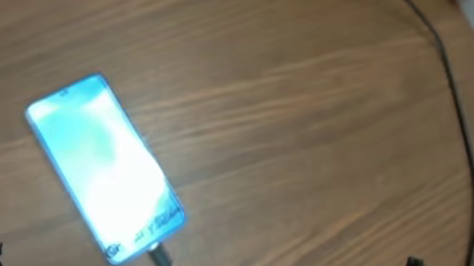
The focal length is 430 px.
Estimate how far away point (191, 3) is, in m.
0.437
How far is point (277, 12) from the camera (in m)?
0.459
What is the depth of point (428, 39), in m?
0.498
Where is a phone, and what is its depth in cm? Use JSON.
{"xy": [107, 168], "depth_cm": 36.5}
